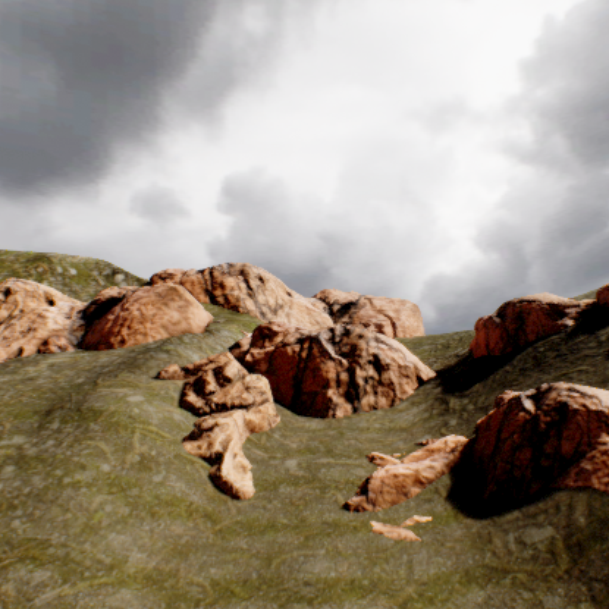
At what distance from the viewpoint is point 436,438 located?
21.6m

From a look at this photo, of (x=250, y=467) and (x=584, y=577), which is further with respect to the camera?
(x=250, y=467)

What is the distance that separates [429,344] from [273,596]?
3333 centimetres

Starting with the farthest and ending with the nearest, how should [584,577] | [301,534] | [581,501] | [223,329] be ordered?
[223,329] → [301,534] → [581,501] → [584,577]

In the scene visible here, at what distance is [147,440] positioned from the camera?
2034 centimetres

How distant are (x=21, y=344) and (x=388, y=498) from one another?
3043cm

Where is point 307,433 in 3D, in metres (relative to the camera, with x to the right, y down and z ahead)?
(0.25, 6.75, 24.76)

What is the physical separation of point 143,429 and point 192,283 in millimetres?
41399

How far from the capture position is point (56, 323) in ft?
126

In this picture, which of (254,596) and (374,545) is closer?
(254,596)

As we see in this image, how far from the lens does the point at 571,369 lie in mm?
20252

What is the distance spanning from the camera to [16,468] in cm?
1838

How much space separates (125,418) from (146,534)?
687 cm

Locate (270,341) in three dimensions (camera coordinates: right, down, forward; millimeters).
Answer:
(-2224, 2592, 33179)

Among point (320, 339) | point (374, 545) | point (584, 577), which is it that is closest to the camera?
point (584, 577)

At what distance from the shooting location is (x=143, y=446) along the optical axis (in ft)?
65.4

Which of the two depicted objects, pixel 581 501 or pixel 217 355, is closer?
pixel 581 501

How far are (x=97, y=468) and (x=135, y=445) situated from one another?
70.5 inches

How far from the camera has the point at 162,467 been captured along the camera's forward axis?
62.5 ft

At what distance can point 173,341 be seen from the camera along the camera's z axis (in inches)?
1342

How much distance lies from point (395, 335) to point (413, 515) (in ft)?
156

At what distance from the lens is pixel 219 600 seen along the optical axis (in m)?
12.8

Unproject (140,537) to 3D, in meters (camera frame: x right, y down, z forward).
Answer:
(-5.07, 7.32, 15.44)
